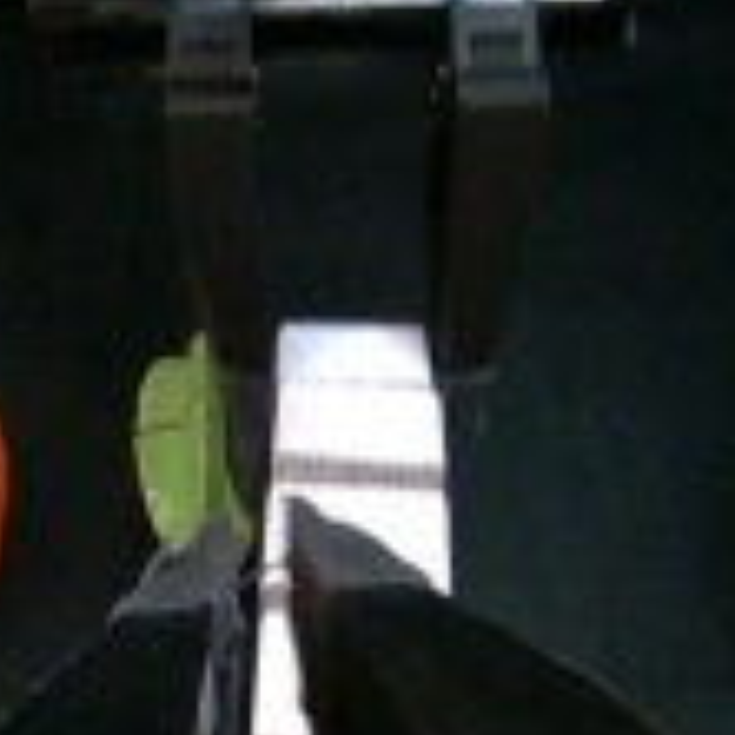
From the viewpoint of this photo, the spot at pixel (731, 473) is 408 mm away.
The spot at pixel (354, 175) is at a depth of 527 mm.
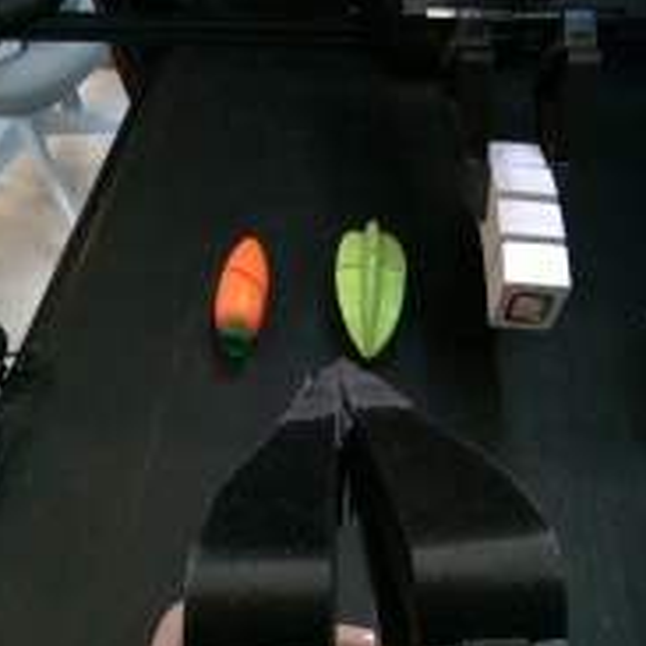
From the viewpoint of this photo, the spot at pixel (51, 421) is 366 mm away.
The spot at pixel (337, 284) is at a depth of 390 mm.
